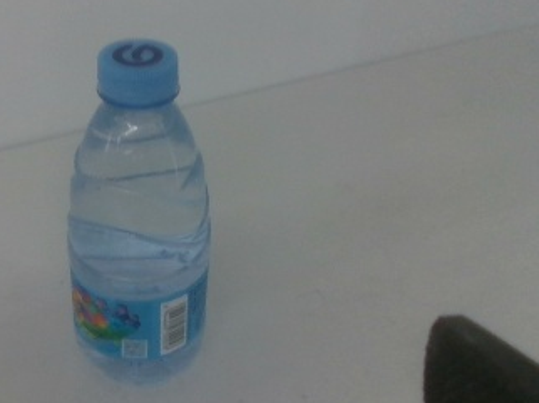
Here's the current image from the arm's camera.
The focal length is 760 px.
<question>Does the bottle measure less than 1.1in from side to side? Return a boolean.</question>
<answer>false</answer>
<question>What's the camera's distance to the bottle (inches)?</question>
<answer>12.2</answer>
